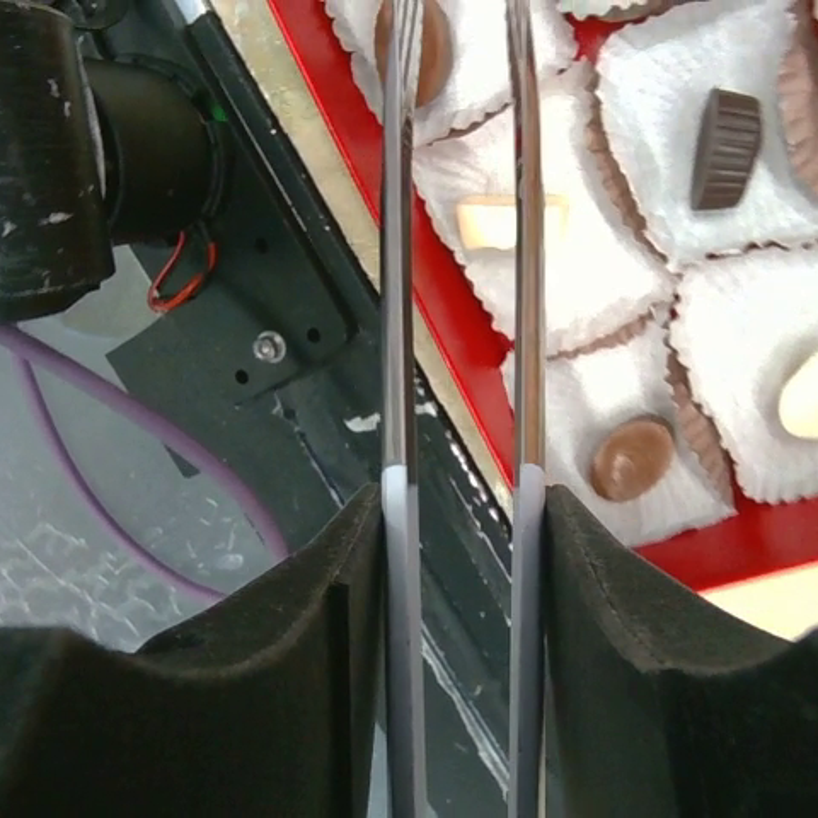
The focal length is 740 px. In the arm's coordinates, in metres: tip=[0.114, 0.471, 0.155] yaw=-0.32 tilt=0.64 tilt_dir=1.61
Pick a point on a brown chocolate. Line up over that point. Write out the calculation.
Brown chocolate: pixel (633, 459)
Where the gripper would land: (560, 361)
Error right in the picture ≈ 0.029 m
Error up in the picture ≈ -0.033 m
Picture right, in the arm's axes = (cos(yaw), sin(yaw)) = (cos(-0.32), sin(-0.32)) = (0.949, -0.315)
Picture up, in the arm's axes = (-sin(yaw), cos(yaw)) = (0.315, 0.949)
Move = error right × picture right + error up × picture up = 0.029 × (0.949, -0.315) + (-0.033) × (0.315, 0.949) = (0.017, -0.040) m
New position = tip + move = (0.114, 0.471) + (0.017, -0.040) = (0.131, 0.431) m
Distance to move = √(0.017² + (-0.040)²) = 0.043 m
Lined up to begin with (within 0.02 m)? 0.043 ≥ 0.02, so no
